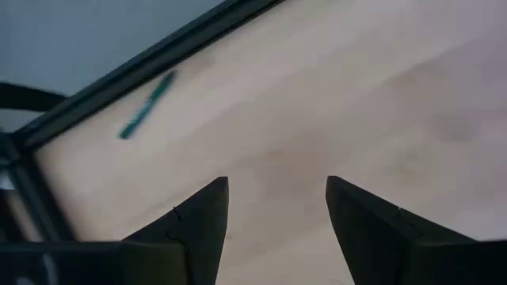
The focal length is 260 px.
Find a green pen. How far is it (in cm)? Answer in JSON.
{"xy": [147, 105], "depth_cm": 26.5}
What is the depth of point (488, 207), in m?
0.24
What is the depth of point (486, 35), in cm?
23.5
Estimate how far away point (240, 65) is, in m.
0.26
